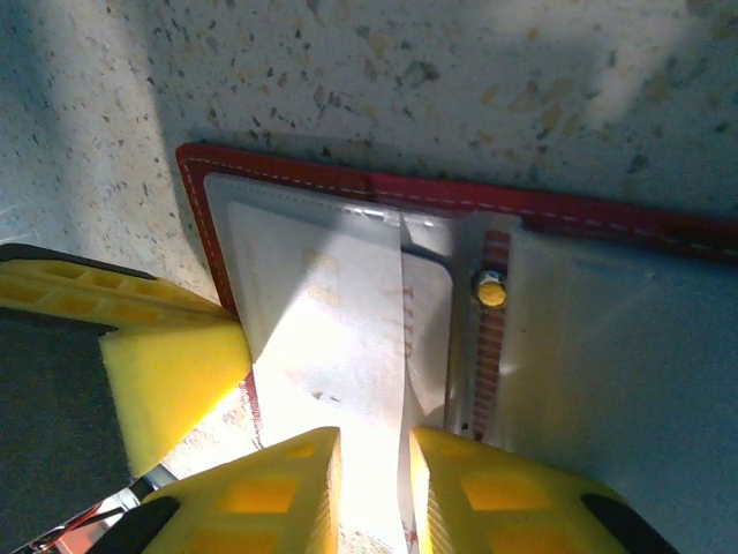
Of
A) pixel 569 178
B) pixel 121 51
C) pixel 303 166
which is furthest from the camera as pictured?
pixel 121 51

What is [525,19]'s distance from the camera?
55mm

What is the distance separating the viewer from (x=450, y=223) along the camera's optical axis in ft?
0.230

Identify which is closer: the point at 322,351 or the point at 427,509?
the point at 427,509

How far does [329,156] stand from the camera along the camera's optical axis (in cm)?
8.4

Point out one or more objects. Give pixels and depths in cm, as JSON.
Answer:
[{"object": "brass snap", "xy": [492, 292], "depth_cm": 7.1}]

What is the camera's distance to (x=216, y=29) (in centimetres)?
8.7

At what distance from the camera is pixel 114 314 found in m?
0.101

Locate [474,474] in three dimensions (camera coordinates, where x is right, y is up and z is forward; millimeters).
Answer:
(16, -30, 70)

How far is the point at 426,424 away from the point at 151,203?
102mm

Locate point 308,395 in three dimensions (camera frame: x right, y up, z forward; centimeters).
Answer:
(-1.6, -2.9, 11.6)

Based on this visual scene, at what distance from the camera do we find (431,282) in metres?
0.077

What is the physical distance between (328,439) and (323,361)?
2.5cm

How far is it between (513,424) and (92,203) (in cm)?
15.9

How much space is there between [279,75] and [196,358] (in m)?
0.066

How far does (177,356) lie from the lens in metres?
0.103

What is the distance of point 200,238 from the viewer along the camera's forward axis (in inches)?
4.75

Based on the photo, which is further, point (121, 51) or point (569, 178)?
point (121, 51)
